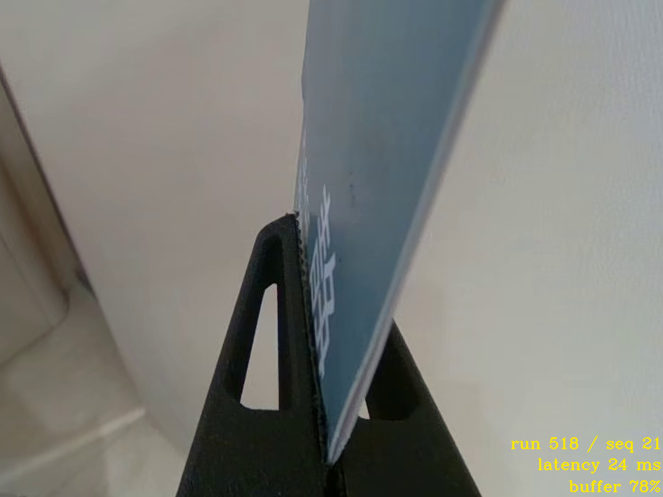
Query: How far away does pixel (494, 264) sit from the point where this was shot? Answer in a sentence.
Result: The estimated depth of pixel (494, 264) from the camera is 21.9 cm.
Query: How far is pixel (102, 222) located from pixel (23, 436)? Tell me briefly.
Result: The 3D distance between pixel (102, 222) and pixel (23, 436) comes to 66.1 cm.
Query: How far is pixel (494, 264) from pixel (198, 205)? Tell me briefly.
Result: The estimated distance from pixel (198, 205) to pixel (494, 264) is 19.1 cm.
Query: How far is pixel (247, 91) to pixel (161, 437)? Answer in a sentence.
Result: The segment joining pixel (247, 91) and pixel (161, 437) has a length of 84.7 cm.
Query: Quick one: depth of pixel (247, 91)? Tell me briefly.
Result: Looking through the camera, pixel (247, 91) is about 25.4 cm away.
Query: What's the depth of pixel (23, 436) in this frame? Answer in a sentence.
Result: From the look of it, pixel (23, 436) is 93.7 cm from the camera.
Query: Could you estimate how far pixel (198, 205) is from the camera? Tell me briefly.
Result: The photo places pixel (198, 205) at a depth of 34.8 cm.
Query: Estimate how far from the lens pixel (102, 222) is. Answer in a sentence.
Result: From the look of it, pixel (102, 222) is 48.8 cm from the camera.
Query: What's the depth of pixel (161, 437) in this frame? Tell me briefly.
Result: Pixel (161, 437) appears at a camera distance of 95.9 cm.
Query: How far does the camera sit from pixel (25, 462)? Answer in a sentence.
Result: The estimated depth of pixel (25, 462) from the camera is 91.4 cm.
